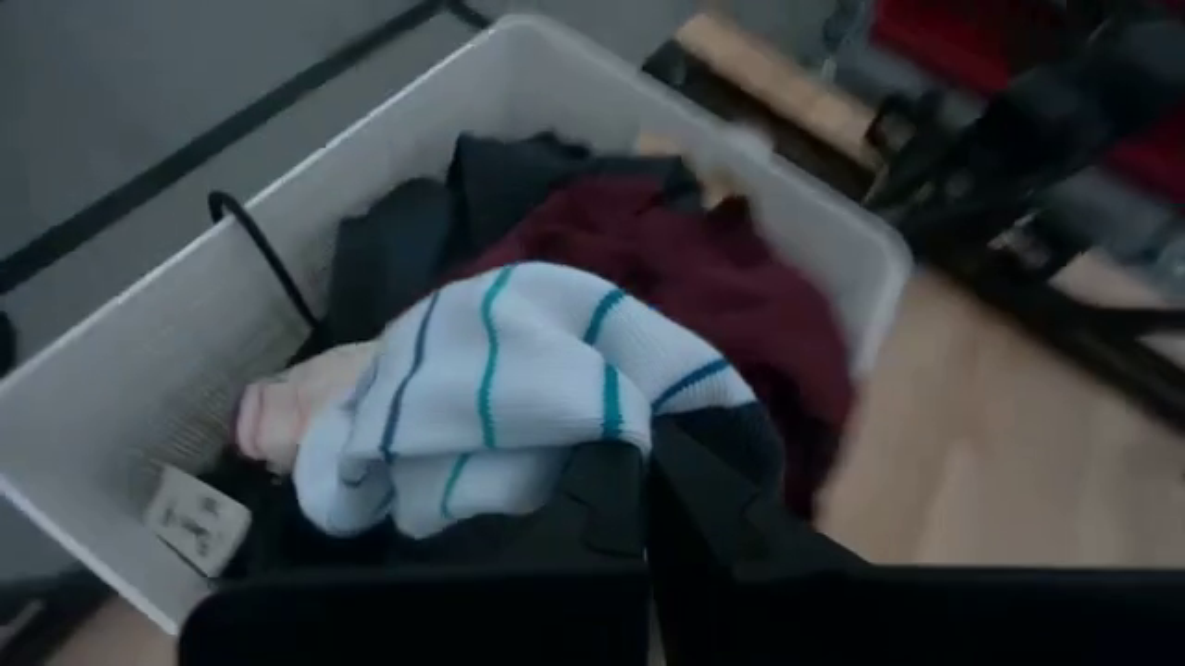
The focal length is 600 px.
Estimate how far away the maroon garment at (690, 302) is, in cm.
31.1
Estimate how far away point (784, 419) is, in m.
0.272
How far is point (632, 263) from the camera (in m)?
0.314
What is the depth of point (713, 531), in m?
0.066
